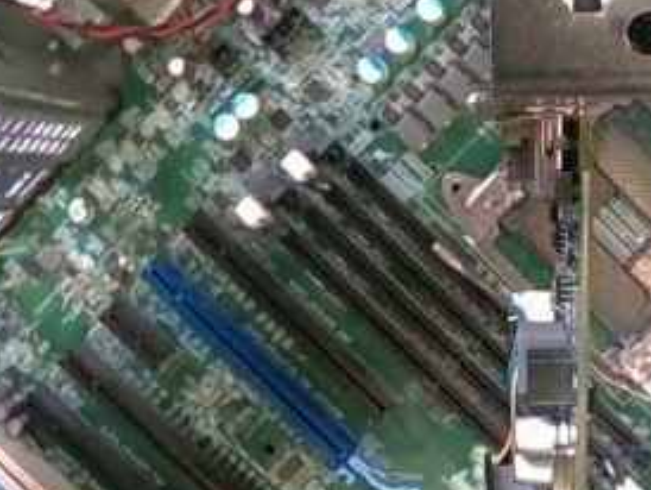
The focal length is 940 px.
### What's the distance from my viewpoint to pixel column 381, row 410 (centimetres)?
30.0 cm

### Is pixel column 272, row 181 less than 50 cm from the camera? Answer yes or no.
Yes

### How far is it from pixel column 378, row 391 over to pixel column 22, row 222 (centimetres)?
13.2 cm

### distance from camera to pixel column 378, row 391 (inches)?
11.9 in

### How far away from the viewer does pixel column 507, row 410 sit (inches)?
11.8 in

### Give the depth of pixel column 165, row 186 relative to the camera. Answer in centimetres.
31.9 cm

